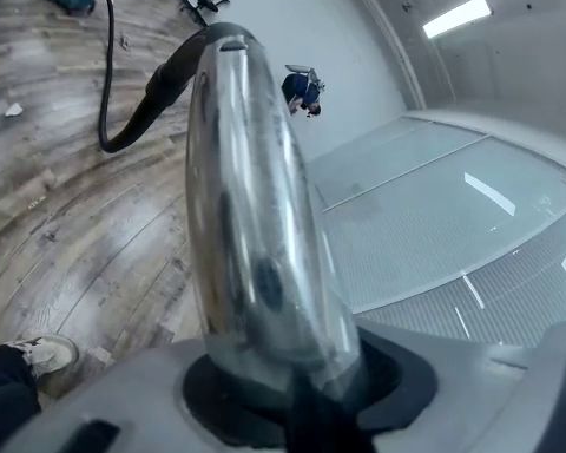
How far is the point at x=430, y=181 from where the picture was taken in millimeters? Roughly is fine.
1132 mm

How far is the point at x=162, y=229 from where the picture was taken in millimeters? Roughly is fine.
864 mm

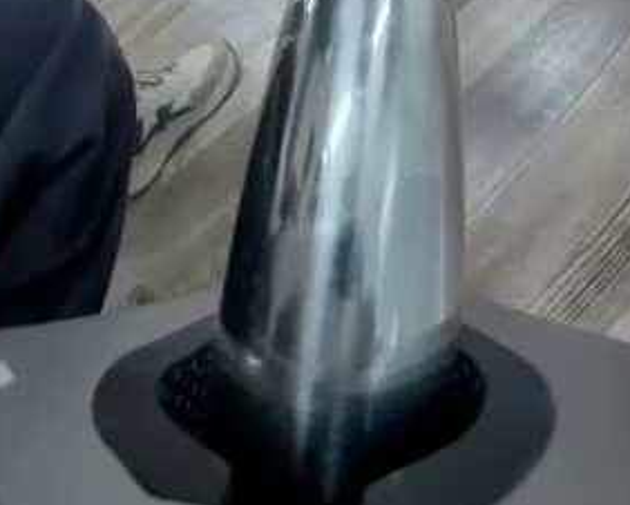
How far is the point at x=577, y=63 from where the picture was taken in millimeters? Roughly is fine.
298 mm

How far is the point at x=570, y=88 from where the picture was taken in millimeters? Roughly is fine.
302 mm

